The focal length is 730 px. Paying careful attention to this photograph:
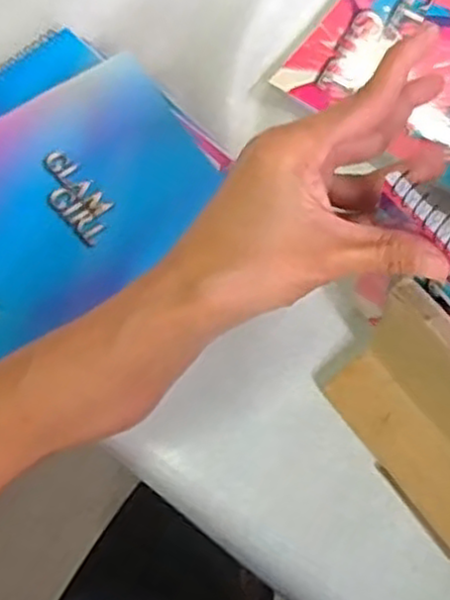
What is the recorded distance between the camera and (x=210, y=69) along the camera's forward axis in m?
0.492

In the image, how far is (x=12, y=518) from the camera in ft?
4.267

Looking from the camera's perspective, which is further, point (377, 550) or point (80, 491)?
point (80, 491)

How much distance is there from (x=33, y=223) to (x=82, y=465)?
0.981 metres

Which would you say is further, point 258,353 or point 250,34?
point 250,34

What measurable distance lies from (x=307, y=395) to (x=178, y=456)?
0.077 m

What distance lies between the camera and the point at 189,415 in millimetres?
416

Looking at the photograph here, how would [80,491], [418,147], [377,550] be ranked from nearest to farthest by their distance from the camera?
[377,550] < [418,147] < [80,491]

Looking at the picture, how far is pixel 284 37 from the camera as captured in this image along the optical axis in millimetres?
496

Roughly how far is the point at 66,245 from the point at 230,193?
14.7cm

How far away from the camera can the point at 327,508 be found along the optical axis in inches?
15.69

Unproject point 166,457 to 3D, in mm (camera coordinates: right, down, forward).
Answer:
(-30, 84, 410)

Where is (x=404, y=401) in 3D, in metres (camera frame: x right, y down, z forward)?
(0.099, 0.055, 0.400)

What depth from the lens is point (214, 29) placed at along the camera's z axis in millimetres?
502

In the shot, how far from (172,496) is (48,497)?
0.973 metres

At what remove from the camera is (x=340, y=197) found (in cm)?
32.9

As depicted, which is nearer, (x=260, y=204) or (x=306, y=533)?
(x=260, y=204)

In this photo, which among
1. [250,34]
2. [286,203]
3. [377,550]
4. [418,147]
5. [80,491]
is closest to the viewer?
[286,203]

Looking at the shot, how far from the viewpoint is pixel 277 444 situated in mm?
410

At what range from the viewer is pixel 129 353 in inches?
11.75

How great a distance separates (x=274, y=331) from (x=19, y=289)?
0.462ft

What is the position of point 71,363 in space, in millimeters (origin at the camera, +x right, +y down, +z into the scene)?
(-60, 24, 303)

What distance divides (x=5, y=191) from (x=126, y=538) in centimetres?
31.5
